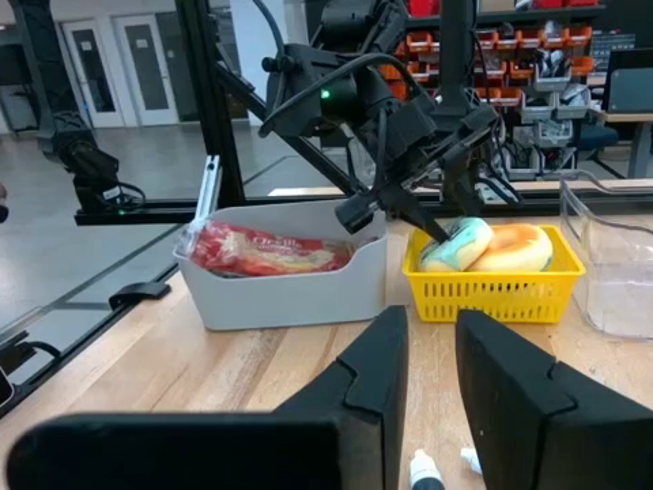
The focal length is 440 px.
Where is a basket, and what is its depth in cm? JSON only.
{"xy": [495, 289], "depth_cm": 37.5}
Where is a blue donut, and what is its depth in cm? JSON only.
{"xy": [457, 245], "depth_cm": 38.9}
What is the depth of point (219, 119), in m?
0.65
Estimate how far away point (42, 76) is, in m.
0.63
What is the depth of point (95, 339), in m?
0.42
